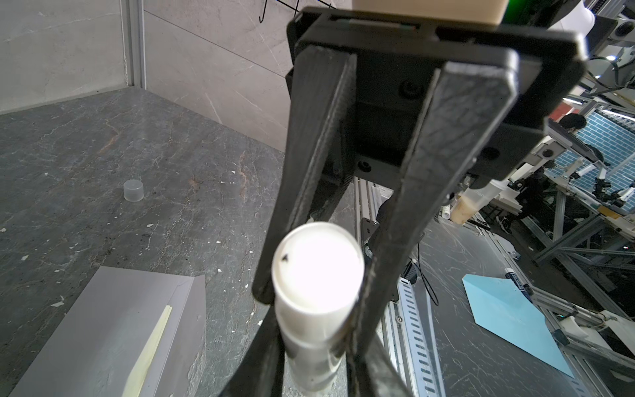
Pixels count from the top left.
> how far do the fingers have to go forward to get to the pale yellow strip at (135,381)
6.0 centimetres
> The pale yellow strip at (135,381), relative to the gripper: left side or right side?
Left
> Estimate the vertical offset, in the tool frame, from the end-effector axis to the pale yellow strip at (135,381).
Down by 17.7 centimetres
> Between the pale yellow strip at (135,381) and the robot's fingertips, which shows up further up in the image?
The robot's fingertips
